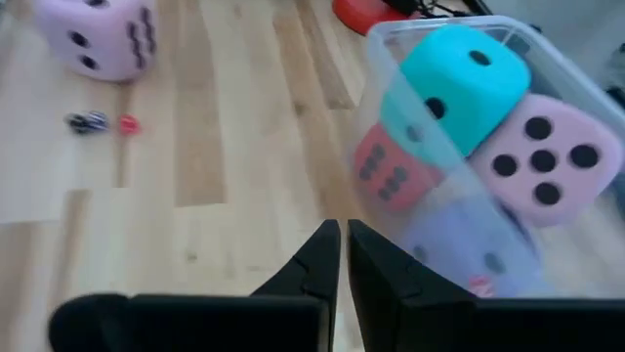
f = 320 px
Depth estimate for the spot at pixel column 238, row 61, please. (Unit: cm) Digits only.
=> 40.9
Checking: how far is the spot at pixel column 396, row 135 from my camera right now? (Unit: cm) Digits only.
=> 25.5
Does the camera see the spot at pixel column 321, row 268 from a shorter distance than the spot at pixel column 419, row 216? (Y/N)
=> Y
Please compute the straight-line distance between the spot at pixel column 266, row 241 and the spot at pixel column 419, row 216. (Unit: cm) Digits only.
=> 13.8
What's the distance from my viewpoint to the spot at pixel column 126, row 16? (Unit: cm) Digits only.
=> 30.6
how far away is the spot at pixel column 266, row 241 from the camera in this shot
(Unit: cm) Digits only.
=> 29.3
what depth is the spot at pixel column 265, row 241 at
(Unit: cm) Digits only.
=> 29.3
